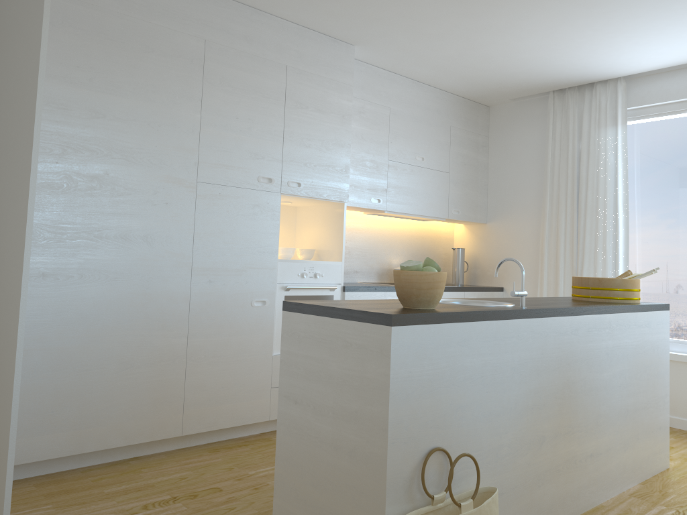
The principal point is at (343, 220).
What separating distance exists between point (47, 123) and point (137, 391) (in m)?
1.47

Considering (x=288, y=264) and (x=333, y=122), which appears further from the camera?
(x=333, y=122)

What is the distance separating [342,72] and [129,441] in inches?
108

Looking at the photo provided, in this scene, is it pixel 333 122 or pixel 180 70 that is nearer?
pixel 180 70

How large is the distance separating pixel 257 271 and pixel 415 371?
1.90 m

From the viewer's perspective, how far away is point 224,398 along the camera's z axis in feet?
11.6

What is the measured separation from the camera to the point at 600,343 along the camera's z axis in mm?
2914

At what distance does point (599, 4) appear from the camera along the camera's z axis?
11.5ft

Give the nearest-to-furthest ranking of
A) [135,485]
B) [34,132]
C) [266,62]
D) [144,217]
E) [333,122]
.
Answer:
1. [34,132]
2. [135,485]
3. [144,217]
4. [266,62]
5. [333,122]

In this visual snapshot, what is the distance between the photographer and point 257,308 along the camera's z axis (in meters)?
3.72

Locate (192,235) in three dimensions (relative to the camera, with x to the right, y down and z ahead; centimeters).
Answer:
(-87, 9, 343)

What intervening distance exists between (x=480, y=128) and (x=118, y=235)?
12.2 feet

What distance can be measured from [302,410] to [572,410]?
1.30m

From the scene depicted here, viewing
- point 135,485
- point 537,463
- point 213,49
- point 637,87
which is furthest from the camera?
point 637,87

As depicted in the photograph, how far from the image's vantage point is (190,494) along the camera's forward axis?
2.78 meters

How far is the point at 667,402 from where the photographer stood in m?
3.46

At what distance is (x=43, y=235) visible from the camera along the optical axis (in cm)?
290

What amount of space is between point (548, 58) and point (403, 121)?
4.01 feet

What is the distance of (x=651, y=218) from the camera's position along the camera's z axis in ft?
15.5

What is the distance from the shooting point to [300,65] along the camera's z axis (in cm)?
400

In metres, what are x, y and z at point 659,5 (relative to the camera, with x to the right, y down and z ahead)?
(1.87, -1.27, 3.50)

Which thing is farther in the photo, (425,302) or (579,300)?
(579,300)

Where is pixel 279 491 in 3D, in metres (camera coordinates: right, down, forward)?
(-0.25, 1.05, 2.30)
